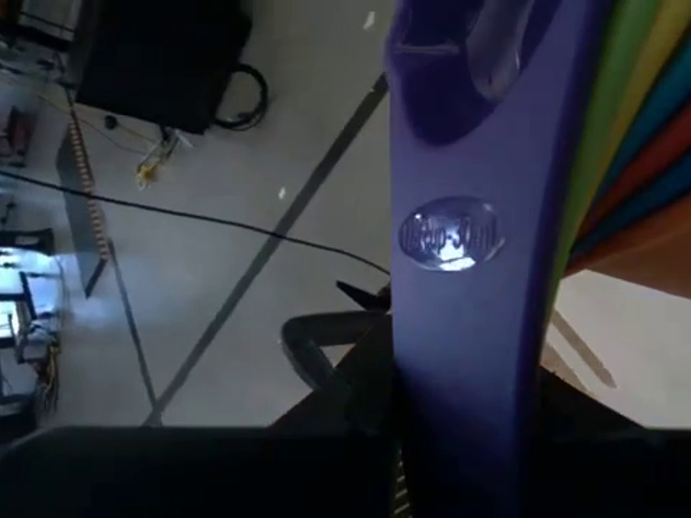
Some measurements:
[INFO] measured depth of the point at (161, 400): 2.56 metres.
[INFO] the point at (454, 236) z distance from camera: 0.06 metres.
[INFO] the point at (649, 203) to the flat purple-blue handle at pixel (470, 217) straight line: 0.03 metres.
[INFO] more distant of the flat purple-blue handle at pixel (470, 217) / the point at (202, 207): The point at (202, 207).
[INFO] deeper of the point at (649, 203) and the point at (79, 387): The point at (79, 387).
